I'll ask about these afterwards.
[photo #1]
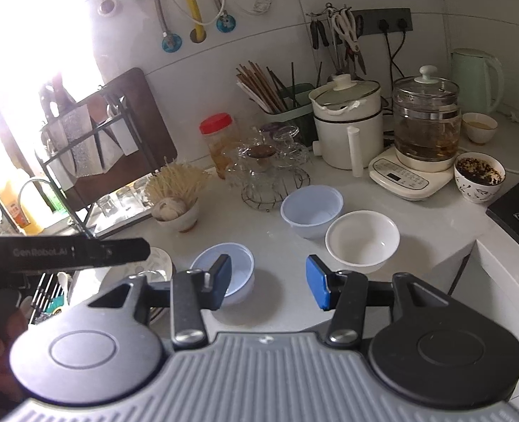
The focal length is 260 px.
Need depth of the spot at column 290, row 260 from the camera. 0.463 metres
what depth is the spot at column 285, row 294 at 0.412 metres
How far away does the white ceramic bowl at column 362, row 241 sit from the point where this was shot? 0.436 metres
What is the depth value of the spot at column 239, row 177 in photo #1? 0.570 metres
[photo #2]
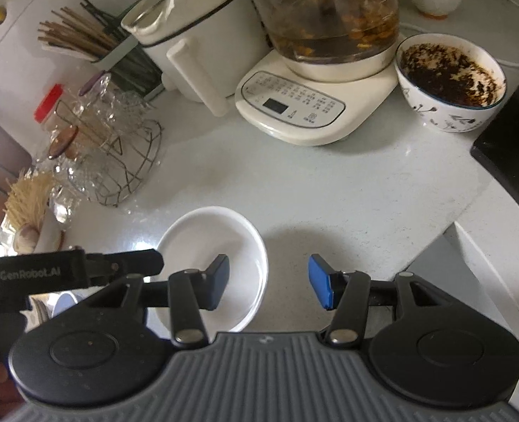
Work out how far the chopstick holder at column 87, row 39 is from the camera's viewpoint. 0.318 metres
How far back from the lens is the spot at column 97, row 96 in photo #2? 0.291 metres
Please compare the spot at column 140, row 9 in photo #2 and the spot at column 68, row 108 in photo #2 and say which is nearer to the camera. The spot at column 140, row 9 in photo #2
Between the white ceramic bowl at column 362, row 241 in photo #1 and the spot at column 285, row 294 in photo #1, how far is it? 0.163 metres
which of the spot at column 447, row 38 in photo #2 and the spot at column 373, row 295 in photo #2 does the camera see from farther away The spot at column 447, row 38 in photo #2
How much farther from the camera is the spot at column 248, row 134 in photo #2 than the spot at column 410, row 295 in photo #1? 0.250 metres
